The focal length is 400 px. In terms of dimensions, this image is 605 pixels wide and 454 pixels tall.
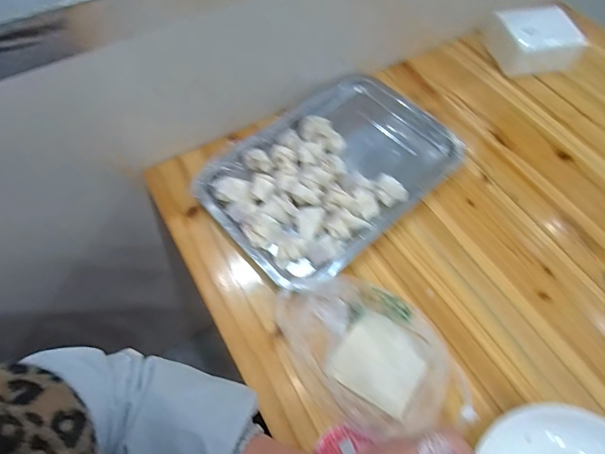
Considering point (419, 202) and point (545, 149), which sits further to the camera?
point (545, 149)

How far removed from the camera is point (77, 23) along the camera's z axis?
33.6 centimetres

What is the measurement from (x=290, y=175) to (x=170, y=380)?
10.35 inches

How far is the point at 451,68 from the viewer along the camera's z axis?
1.965 ft

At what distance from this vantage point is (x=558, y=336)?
1.355 ft

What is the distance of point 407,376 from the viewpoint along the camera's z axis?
38.8cm

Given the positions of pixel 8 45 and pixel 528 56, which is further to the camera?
pixel 528 56

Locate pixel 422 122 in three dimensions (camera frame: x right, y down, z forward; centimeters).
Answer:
(15.7, -13.8, 52.2)

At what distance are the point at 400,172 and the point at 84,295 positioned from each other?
538 millimetres

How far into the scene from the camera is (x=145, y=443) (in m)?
0.291

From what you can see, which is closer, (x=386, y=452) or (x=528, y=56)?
(x=386, y=452)

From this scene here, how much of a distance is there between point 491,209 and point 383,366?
0.785 ft

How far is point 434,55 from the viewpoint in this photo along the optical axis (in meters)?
0.610

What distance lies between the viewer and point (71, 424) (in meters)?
0.245

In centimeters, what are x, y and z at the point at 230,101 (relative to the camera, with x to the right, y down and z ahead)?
(-9.3, -16.1, 51.0)

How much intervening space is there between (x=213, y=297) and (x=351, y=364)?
0.535 feet

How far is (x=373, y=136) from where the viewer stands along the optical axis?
1.724ft

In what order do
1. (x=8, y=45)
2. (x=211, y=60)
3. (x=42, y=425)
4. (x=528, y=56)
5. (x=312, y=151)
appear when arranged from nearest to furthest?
(x=42, y=425) < (x=8, y=45) < (x=211, y=60) < (x=312, y=151) < (x=528, y=56)

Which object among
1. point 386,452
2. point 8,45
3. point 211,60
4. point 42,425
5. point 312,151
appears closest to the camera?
point 42,425

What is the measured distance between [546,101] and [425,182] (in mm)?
254

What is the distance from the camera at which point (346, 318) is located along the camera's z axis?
40.9 cm

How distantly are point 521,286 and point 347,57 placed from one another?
0.363 metres

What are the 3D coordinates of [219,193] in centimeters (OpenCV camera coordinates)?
(-9.4, -3.8, 45.2)
